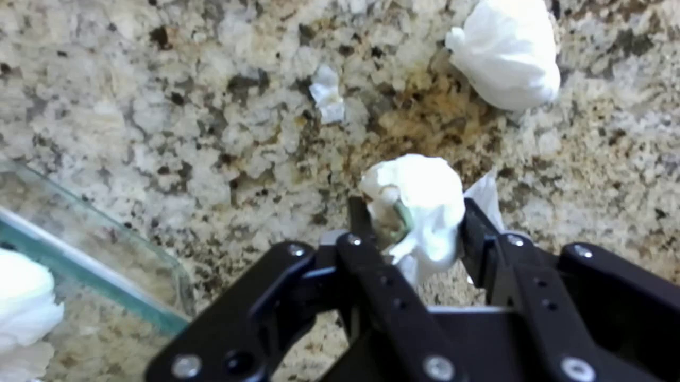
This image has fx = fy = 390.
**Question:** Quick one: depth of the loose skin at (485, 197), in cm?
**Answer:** Depth: 19.0 cm.

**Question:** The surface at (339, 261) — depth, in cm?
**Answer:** Looks like 11.9 cm.

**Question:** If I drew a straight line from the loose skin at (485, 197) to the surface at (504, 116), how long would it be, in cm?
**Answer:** ~5.2 cm

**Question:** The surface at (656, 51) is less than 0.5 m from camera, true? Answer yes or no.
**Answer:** yes

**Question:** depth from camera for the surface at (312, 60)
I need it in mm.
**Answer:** Approximately 191 mm.

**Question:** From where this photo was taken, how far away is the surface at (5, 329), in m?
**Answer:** Roughly 0.190 m.

